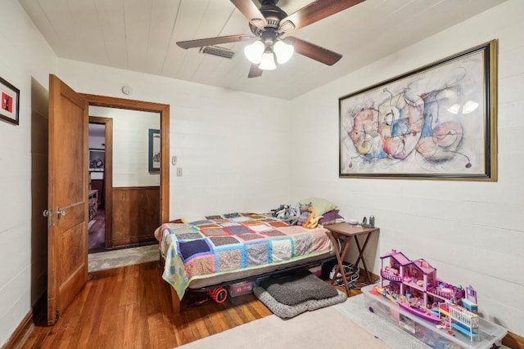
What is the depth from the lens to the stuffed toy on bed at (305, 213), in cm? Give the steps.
Edges: (304, 203), (302, 225)
Physical size parallel to the image plane ~ 28.5 cm
Size in the image = sqrt((304 - 302)**2 + (225 - 203)**2) = 22 px
Focal length ~ 240 px
Distance = focal length * physical size / size in the image = 240 * 28.5 / 22 = 310.9 cm
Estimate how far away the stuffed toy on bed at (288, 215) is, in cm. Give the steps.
Edges: (272, 214), (300, 214)
Physical size parallel to the image plane ~ 37.9 cm
Size in the image = 300 - 272 = 28 px
Distance = focal length * physical size / size in the image = 240 * 37.9 / 28 = 324.9 cm
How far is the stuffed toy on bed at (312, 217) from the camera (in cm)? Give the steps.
Edges: (314, 207), (307, 228)
Physical size parallel to the image plane ~ 26.4 cm
Size in the image = sqrt((314 - 307)**2 + (228 - 207)**2) = 22 px
Distance = focal length * physical size / size in the image = 240 * 26.4 / 22 = 288.0 cm
